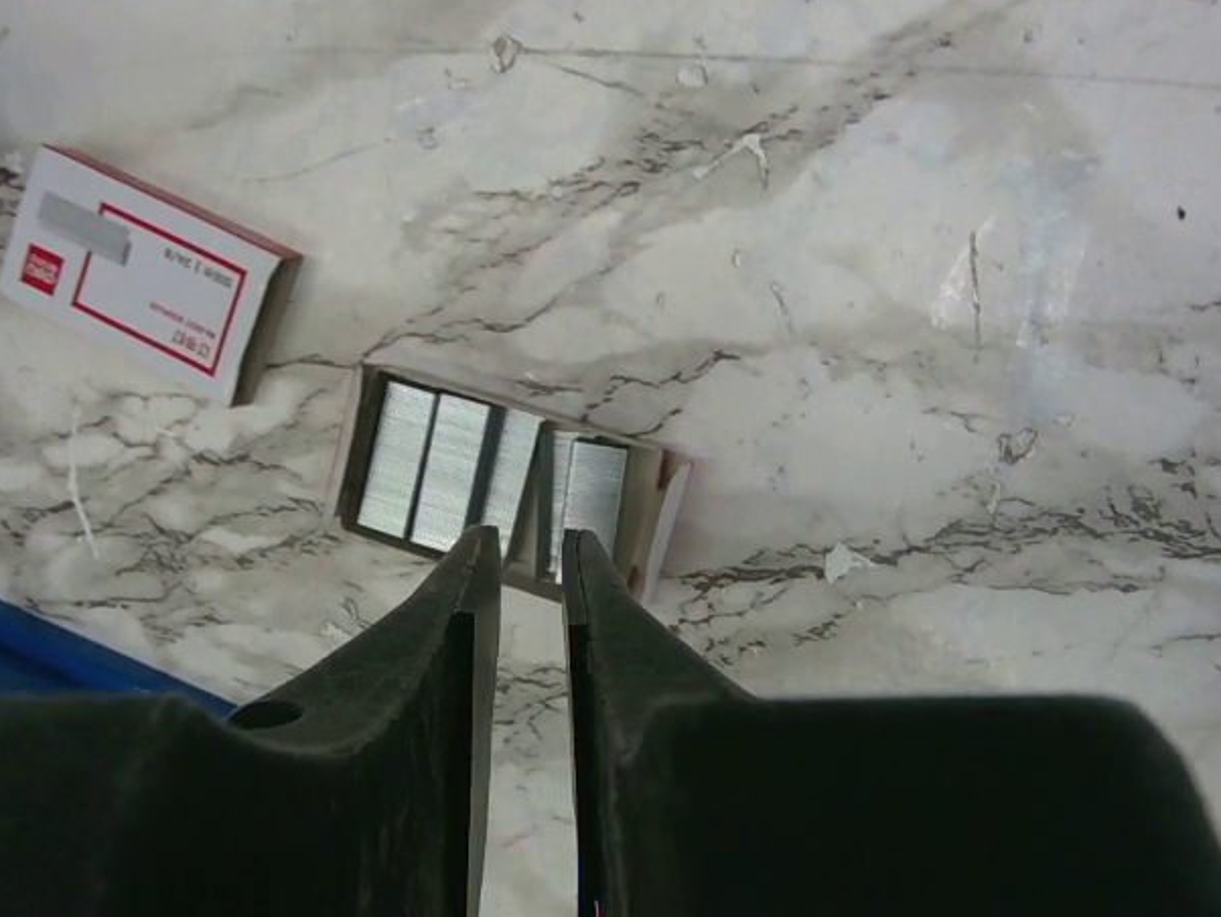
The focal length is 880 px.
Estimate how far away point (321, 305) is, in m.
0.210
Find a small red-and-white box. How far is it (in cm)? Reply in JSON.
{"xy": [153, 276], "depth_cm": 20.7}
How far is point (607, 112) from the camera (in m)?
0.190
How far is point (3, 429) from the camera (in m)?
0.234
